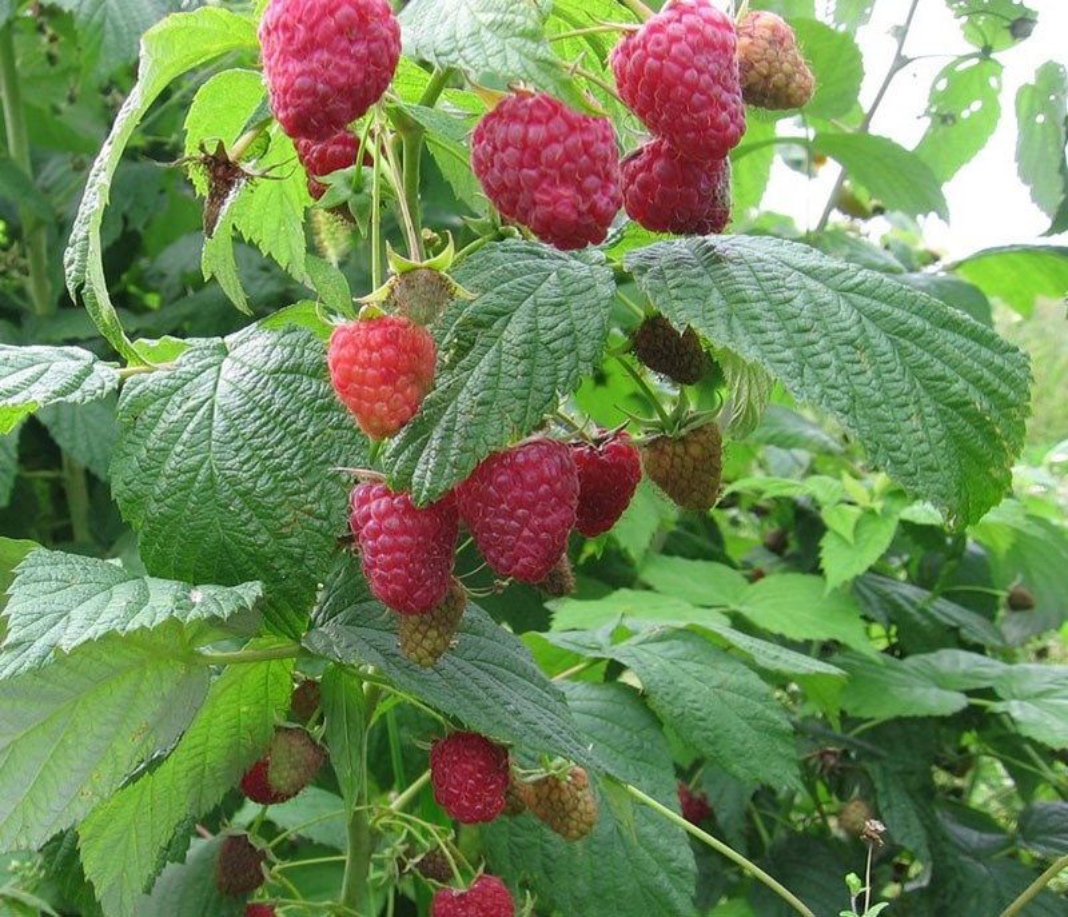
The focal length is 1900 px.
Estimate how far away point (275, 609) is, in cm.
35.3
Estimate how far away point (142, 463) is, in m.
0.35
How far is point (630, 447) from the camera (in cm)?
37.0
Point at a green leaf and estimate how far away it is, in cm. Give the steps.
Position in the image: (857, 357)
Opposite edges: (653, 244), (1017, 449)
Size in pixels = sqrt((1017 - 653)^2 + (449 - 244)^2) = 418 px
True size: about 7.3 cm
Distance = focal length * true size / size in pixels = 1900 * 7.3 / 418 = 33.2 cm
